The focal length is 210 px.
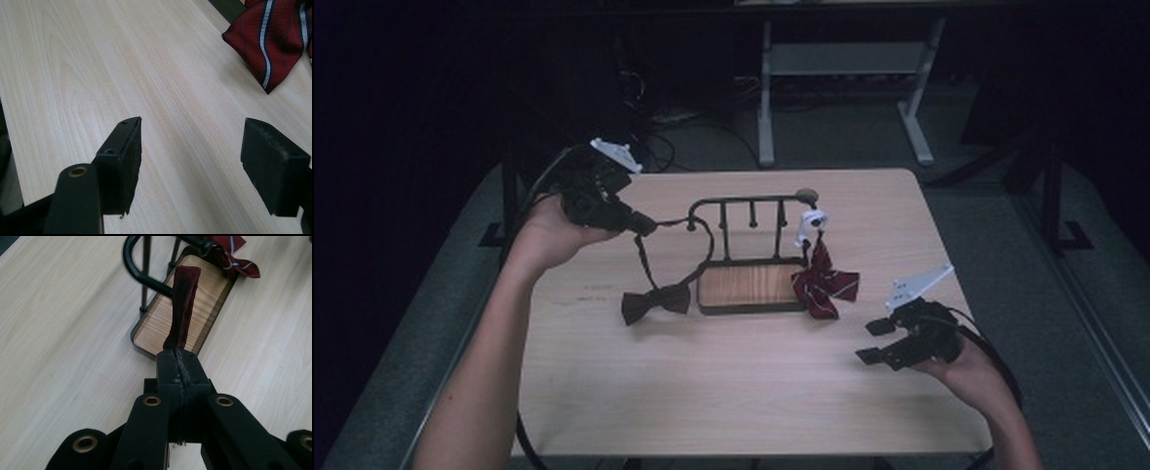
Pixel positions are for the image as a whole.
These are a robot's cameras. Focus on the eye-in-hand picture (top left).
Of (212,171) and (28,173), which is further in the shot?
(28,173)

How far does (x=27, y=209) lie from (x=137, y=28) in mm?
191

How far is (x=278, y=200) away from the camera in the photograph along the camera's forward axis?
0.228ft

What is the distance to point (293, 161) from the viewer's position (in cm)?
6.4

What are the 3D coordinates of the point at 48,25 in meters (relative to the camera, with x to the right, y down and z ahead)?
(-0.119, -0.101, 0.242)

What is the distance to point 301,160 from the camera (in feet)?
0.21

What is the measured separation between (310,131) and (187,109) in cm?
9.5

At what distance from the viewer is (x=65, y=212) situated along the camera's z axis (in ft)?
0.18

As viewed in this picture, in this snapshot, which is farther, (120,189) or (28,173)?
(28,173)

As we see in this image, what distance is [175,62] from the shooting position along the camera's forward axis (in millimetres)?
194

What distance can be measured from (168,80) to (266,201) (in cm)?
13.3

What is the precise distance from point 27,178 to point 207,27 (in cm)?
20.9

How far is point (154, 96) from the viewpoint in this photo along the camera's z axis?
7.36 inches

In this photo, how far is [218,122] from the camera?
16.8cm

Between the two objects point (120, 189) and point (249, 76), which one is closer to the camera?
point (120, 189)

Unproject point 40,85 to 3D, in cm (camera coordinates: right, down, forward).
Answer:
(-11.3, -3.1, 21.6)

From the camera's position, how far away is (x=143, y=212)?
0.16m
